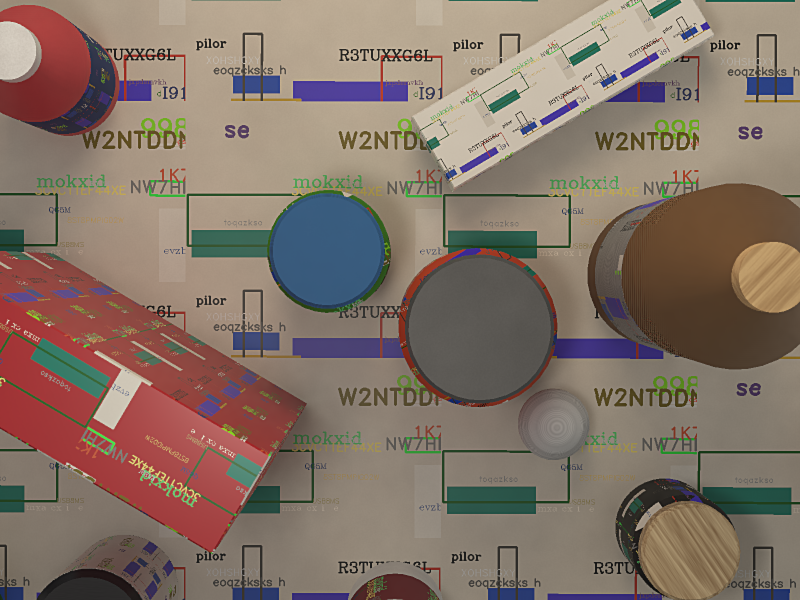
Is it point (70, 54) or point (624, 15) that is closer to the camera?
point (70, 54)

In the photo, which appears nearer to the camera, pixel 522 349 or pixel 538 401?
pixel 522 349

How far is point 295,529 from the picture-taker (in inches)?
39.92

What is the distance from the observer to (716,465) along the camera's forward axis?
39.90 inches

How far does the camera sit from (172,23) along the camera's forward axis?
1.008 metres

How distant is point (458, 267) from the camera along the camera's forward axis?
0.895 m

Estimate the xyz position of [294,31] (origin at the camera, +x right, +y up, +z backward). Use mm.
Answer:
(-64, 164, -1008)

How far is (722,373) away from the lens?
101.2cm

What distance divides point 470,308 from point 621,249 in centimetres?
8.8

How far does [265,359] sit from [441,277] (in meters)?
0.165

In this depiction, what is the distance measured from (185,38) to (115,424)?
0.352m

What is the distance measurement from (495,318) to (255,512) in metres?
0.220

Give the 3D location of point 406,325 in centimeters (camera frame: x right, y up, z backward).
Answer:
(0.4, -1.4, -89.7)

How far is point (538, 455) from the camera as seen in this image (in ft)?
3.235

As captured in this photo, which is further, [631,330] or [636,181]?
[636,181]

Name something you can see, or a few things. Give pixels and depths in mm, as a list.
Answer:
- bottle (53, 72): 880 mm
- box (555, 83): 972 mm

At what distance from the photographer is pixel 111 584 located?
2.927 ft

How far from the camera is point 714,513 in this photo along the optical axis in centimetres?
91.5
